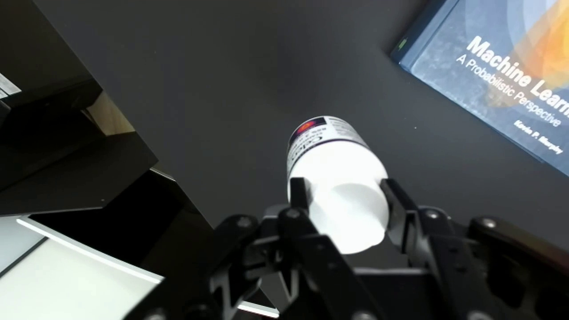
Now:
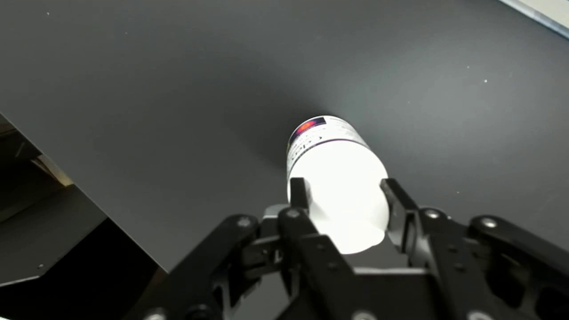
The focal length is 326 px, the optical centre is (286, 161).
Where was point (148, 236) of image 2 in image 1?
[194, 192]
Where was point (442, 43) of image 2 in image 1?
[391, 103]
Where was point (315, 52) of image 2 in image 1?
[314, 96]
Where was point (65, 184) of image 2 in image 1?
[106, 134]
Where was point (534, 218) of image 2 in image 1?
hidden
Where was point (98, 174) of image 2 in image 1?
[168, 148]
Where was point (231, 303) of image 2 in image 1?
on the gripper
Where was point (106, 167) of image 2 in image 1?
[174, 145]
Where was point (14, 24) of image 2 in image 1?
[133, 54]
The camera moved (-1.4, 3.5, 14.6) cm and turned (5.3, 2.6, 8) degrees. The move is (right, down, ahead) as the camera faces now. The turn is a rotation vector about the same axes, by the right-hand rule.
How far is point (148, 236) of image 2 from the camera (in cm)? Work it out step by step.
Match in image 1: (194, 192)
Lens distortion: small
With the camera's turn undone = (194, 192) rotated by (-5.3, -2.6, -8) degrees = (184, 237)
Shift in x = 184 - 148 = 36 px
Pixels from centre = 184 - 286 = -102 px
Depth = (focal length · move right - pixels from centre · move ahead) / shift = (326 · (-1.4) - (-102) · 14.6) / 36 = (-456.4 - (-1489.2)) / 36 = 1032.8 / 36 = 28.7 cm
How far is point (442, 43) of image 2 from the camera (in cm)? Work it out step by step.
Match in image 1: (391, 103)
Lens distortion: small
With the camera's turn undone = (391, 103) rotated by (-5.3, -2.6, -8) degrees = (367, 122)
Shift in y = 122 - 43 = 79 px
Pixels from centre = 122 - 161 = -39 px
Depth = (focal length · move down - pixels from centre · move ahead) / shift = (326 · 3.5 - (-39) · 14.6) / 79 = (1141 - (-569.4)) / 79 = 1710.4 / 79 = 21.7 cm
